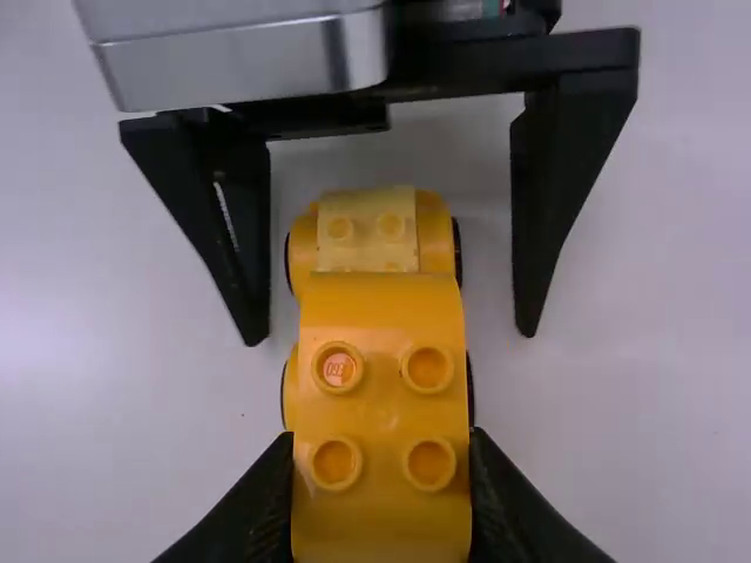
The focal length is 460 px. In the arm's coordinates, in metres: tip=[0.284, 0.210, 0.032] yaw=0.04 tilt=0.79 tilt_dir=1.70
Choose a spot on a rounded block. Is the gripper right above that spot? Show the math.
Rounded block: pixel (381, 398)
Spot straight below the gripper: (380, 455)
Gap right in the picture ≈ 0.002 m
Gap up in the picture ≈ 0.010 m
Picture right, in the arm's axes = (cos(yaw), sin(yaw)) = (cos(0.04), sin(0.04)) = (0.999, 0.040)
Picture up, in the arm's axes = (-sin(yaw), cos(yaw)) = (-0.040, 0.999)
Move = gap right × picture right + gap up × picture up = 0.002 × (0.999, 0.040) + 0.010 × (-0.040, 0.999) = (0.002, 0.010) m
New position = tip + move = (0.284, 0.210) + (0.002, 0.010) = (0.286, 0.220) m
Distance to move = √(0.002² + 0.010²) = 0.010 m
Lined up (within 0.02 m)? 0.010 < 0.02, so yes
